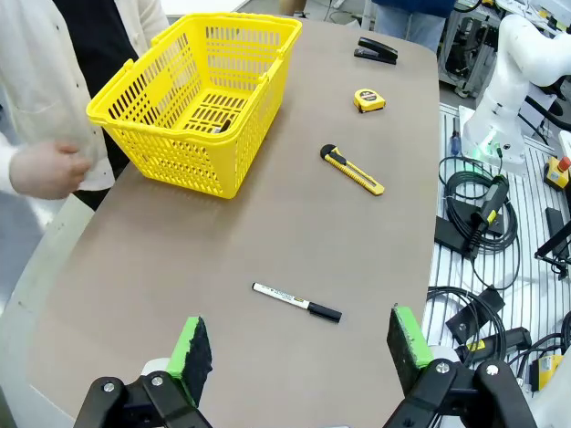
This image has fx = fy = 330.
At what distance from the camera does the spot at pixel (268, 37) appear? 589 mm
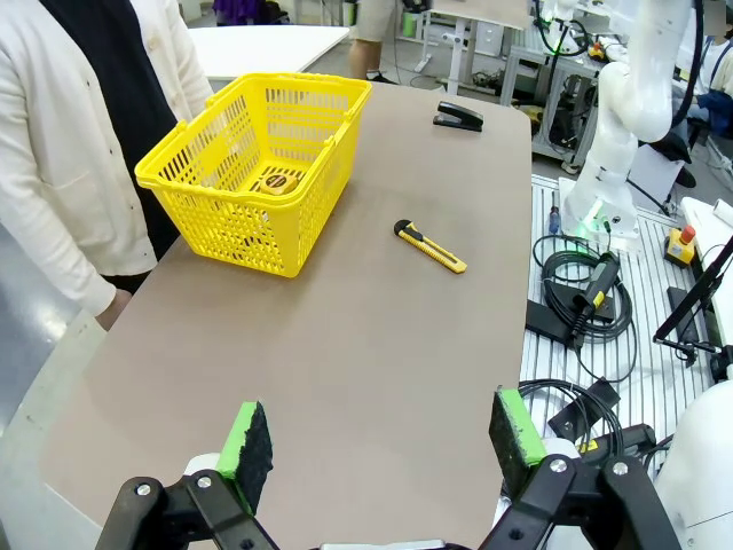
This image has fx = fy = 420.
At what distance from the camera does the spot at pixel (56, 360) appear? 1436 mm
